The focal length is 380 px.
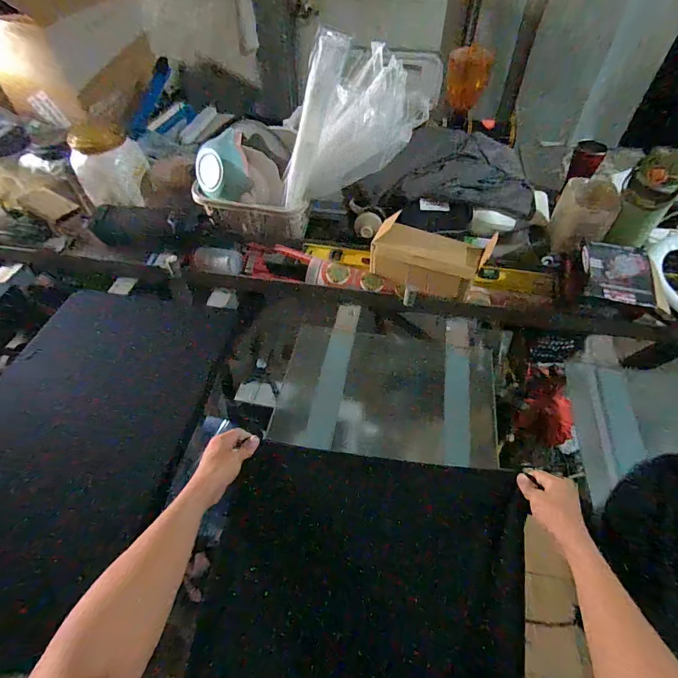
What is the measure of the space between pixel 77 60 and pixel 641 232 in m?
1.664

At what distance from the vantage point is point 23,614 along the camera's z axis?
0.539 metres

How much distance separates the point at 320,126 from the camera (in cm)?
74.7

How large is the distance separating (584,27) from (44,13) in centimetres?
188.7

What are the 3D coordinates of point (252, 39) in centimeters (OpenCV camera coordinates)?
(-41.5, -146.7, 187.9)

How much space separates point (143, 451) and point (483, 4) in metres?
2.090

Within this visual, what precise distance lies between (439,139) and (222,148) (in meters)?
0.528

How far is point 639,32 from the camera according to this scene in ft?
4.477

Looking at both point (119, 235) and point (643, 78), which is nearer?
point (119, 235)

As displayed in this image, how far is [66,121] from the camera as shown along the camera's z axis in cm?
129.5

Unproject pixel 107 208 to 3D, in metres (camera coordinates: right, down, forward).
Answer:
(-0.603, -0.342, 1.033)

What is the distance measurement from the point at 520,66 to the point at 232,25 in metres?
1.359

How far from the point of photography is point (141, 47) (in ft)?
4.239

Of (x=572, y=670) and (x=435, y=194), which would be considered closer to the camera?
(x=572, y=670)

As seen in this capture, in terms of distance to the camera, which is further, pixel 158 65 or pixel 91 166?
pixel 158 65

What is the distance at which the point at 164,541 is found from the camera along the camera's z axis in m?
0.487

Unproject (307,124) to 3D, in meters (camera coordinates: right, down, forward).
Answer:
(-0.057, -0.410, 0.730)

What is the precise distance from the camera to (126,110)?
52.18 inches

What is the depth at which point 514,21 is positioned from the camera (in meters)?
1.570

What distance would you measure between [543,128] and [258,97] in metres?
1.442

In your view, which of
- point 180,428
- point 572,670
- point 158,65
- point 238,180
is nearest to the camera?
point 572,670

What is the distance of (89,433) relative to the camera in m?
0.665

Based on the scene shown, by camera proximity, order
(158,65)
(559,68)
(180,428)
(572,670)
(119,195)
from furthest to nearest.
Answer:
(559,68) → (158,65) → (119,195) → (180,428) → (572,670)
